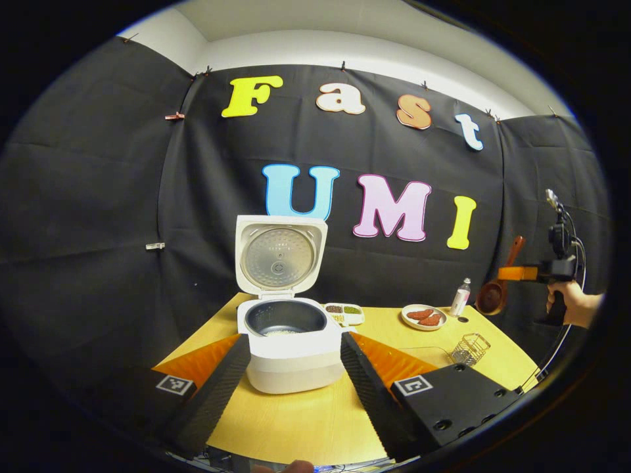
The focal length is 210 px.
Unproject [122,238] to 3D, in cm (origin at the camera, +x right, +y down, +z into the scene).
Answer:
(-74.9, 0.4, 56.7)

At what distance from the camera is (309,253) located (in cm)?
57.3

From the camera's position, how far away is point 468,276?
0.903 metres

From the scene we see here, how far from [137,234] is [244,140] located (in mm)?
667

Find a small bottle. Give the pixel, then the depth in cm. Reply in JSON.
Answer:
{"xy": [461, 297], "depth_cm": 73.1}

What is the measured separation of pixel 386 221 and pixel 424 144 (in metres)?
0.482

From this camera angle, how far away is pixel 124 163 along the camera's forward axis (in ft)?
1.696

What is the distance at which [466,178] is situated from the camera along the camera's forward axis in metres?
0.817

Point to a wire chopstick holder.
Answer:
(470, 348)

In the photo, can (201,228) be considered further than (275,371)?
Yes

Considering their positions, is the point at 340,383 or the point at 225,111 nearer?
the point at 340,383

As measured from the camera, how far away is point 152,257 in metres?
0.742

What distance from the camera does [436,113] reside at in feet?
2.598

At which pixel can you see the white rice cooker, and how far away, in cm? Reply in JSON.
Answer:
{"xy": [292, 364], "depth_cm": 30.2}

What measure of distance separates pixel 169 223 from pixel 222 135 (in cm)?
53.2

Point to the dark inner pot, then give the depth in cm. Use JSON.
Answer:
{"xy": [283, 320], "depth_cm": 56.6}

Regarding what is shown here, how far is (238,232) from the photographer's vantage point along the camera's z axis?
1.569 feet

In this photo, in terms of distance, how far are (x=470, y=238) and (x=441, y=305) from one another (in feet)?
1.393

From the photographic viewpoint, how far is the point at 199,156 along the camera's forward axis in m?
0.802

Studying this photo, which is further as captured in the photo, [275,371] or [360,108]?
[360,108]

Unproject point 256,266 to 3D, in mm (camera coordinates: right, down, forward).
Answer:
(-155, 90, 535)

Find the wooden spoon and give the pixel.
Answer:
(495, 294)

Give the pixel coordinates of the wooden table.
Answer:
[298,427]
